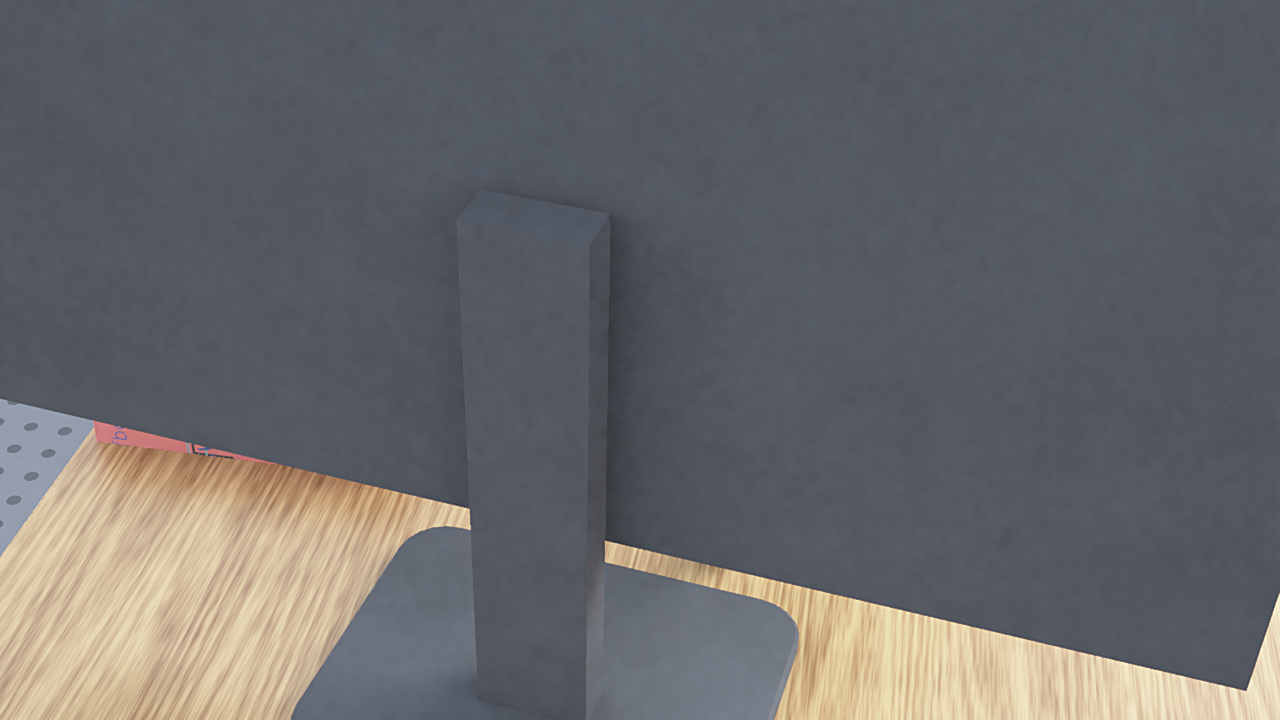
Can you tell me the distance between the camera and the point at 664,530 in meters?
0.749

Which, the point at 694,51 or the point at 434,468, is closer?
the point at 694,51

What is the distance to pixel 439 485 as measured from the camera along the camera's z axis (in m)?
0.776

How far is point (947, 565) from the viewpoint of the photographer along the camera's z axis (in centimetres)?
70.9

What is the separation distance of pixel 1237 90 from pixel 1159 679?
0.389m

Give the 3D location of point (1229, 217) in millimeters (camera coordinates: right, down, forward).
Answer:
(205, -50, 584)

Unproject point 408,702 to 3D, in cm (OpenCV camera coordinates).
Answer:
(-11.2, 16.5, 81.0)

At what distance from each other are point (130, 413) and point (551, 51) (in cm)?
31.6

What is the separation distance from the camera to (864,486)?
700 mm

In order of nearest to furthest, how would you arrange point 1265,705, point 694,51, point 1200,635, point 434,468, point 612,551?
point 694,51, point 1200,635, point 434,468, point 1265,705, point 612,551

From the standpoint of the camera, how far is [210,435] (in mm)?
806

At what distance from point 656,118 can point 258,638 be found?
0.380 meters

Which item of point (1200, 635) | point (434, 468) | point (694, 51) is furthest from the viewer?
point (434, 468)

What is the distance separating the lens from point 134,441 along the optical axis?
0.976 metres

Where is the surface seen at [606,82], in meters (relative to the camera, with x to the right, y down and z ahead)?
(-0.013, -0.104, 0.631)

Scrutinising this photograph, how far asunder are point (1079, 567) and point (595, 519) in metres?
0.206

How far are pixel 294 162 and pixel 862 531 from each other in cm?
28.4

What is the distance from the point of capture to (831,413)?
684 millimetres

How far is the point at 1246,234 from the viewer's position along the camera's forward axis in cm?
58.5

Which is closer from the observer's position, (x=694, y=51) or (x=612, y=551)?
(x=694, y=51)

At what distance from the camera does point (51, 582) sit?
2.905ft

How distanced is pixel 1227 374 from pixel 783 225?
0.173 m
